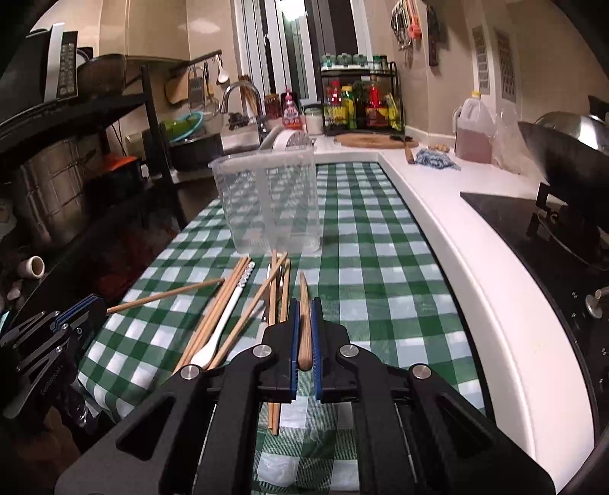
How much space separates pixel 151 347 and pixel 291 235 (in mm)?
253

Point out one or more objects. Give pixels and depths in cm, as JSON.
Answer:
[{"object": "white counter", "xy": [476, 244], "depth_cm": 23.6}]

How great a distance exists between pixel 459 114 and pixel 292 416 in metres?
0.935

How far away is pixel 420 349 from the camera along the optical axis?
19.7 centimetres

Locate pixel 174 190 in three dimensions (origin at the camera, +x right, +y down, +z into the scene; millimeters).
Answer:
(-542, -244, 842)

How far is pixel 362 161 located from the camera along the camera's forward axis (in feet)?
2.387

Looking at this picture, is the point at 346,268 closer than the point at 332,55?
Yes

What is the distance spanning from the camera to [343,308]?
10.12 inches

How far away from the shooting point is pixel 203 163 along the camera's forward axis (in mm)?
757

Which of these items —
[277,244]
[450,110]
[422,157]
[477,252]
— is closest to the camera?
[477,252]

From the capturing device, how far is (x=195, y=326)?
25.4 centimetres

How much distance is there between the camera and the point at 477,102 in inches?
19.12

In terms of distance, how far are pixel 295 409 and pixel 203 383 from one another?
141 millimetres

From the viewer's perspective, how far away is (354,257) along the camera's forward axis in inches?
13.16

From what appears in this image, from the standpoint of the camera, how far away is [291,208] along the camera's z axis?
12.86 inches

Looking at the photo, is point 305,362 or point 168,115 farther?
point 168,115

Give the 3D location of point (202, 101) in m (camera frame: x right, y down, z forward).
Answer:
(-0.625, -0.904, 1.125)

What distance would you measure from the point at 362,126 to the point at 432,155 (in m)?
0.651
